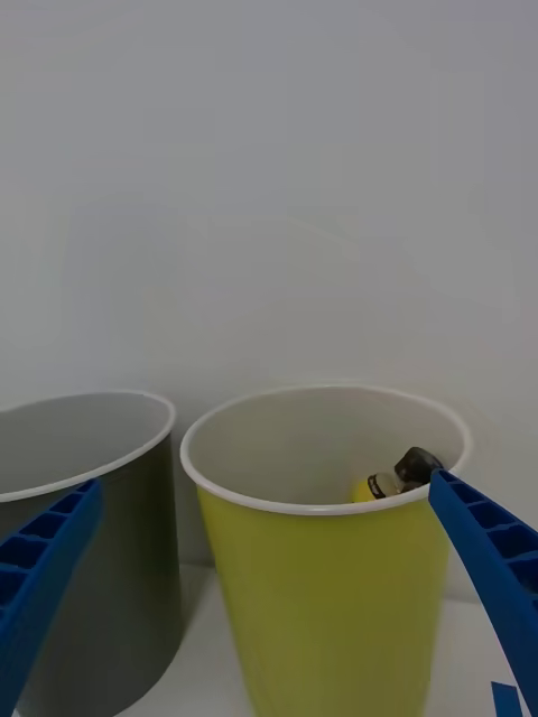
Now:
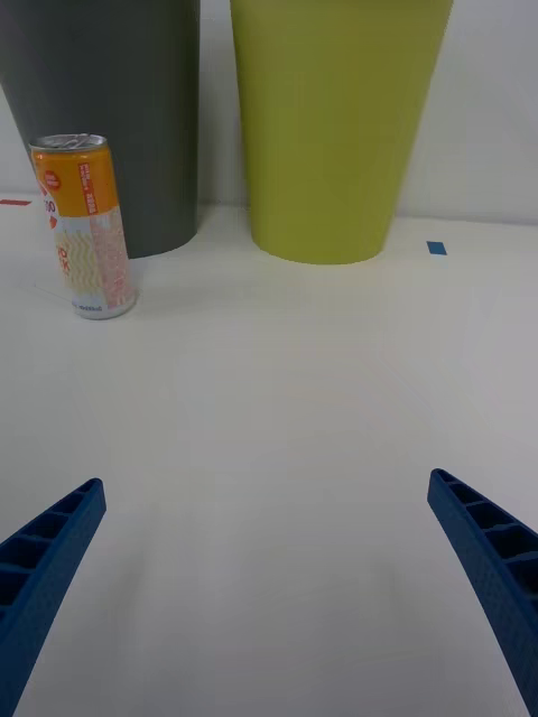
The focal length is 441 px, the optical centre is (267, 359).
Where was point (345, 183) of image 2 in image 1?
[346, 686]
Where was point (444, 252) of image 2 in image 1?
out of view
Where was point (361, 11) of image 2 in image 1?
[329, 535]
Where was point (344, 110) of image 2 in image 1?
[328, 617]
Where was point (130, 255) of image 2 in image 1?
out of view
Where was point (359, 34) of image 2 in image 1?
[331, 552]
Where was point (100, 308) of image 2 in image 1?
out of view
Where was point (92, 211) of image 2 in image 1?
out of view
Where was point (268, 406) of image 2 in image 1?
out of view
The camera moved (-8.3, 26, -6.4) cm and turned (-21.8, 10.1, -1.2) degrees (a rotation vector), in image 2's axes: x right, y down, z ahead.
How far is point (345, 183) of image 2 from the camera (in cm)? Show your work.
Match in image 1: (346, 686)
Lens distortion: small
With the camera's turn undone = (346, 686) rotated by (21.8, -10.1, 1.2) degrees = (256, 473)
Parallax in y = 473 - 183 = 290 px
Pixels from centre = 473 - 359 = 114 px
Depth = (focal length × move down - pixels from centre × move ahead) / parallax = (441 × 26 - 114 × (-6.4)) / 290 = (11466 - (-729.6)) / 290 = 12195.6 / 290 = 42.1 cm
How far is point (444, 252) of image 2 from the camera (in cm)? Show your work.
Match in image 1: out of view, so can't triangulate
Depth ≈ 50.3 cm
